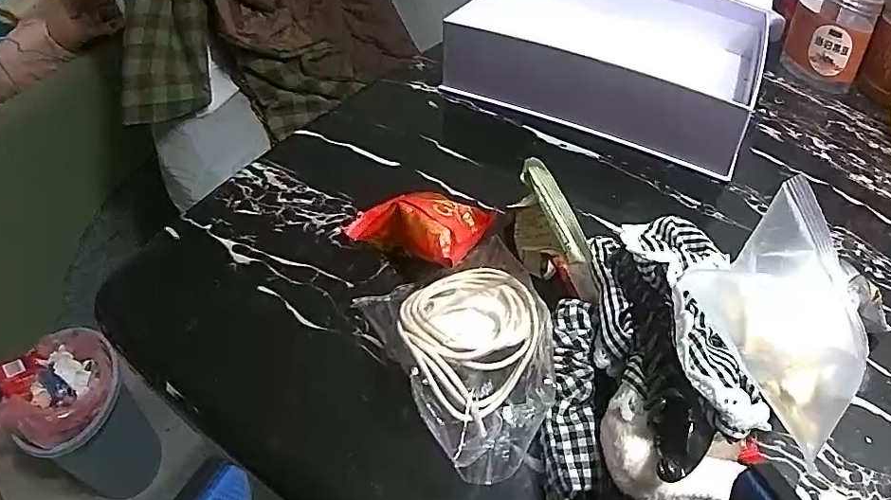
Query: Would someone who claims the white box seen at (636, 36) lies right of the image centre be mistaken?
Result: no
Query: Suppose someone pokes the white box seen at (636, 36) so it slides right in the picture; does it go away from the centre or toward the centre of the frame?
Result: away from the centre
